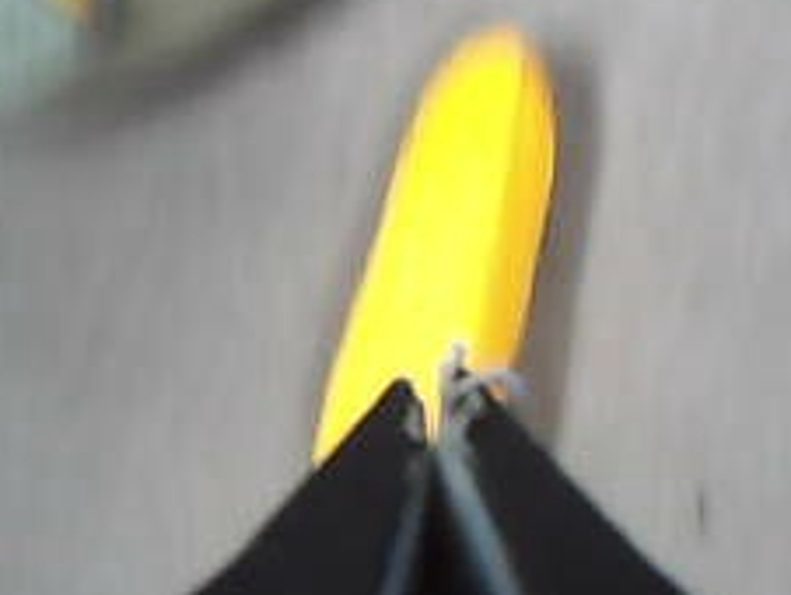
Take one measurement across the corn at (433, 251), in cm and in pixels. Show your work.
Physical size ≈ 4.0 cm
Edges: (375, 233), (535, 284)
Size in the image = √((535 − 375)² + (284 − 233)²) = 168 px
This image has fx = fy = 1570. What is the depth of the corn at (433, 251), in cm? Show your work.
Depth = focal length × physical size / size in the image = 1570 × 4.0 / 168 = 37.4 cm
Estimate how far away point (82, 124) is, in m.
0.454
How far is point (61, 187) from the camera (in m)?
0.448
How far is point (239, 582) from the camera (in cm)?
9.3
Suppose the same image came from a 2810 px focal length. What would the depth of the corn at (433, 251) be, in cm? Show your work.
Depth = focal length × physical size / size in the image = 2810 × 4.0 / 168 = 66.9 cm
